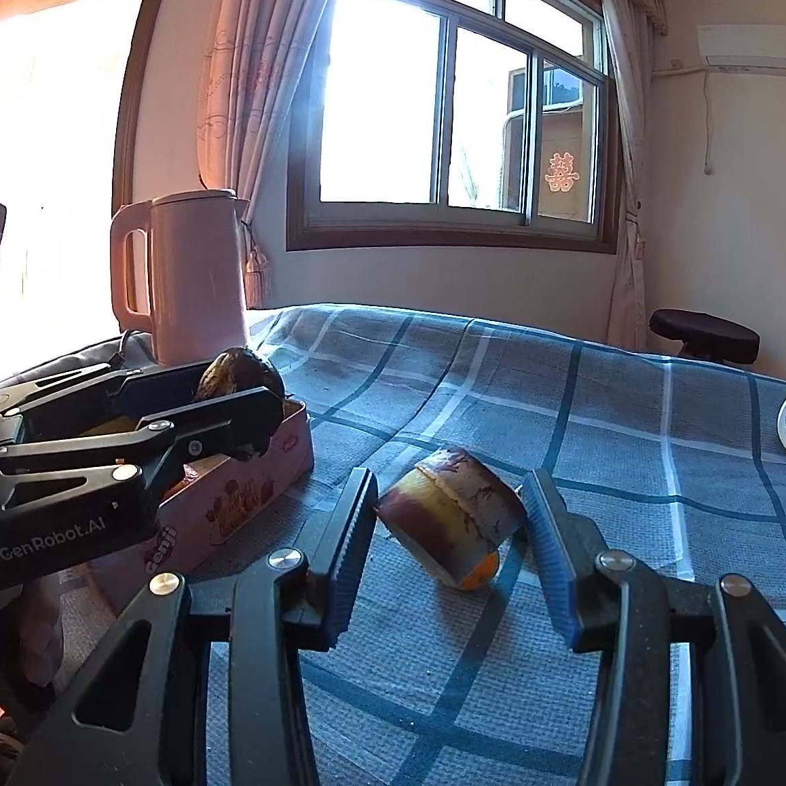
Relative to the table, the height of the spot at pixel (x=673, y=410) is 0.019m.
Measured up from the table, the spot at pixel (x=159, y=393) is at 0.114m.
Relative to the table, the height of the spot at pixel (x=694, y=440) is 0.000m.
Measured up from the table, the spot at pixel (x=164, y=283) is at 0.115m.
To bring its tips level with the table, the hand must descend 0.101m.
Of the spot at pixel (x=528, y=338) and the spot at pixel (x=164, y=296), the spot at pixel (x=528, y=338) is lower.
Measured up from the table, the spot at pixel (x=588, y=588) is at 0.117m.
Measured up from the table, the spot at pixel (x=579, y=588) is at 0.117m.
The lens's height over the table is 0.181m.
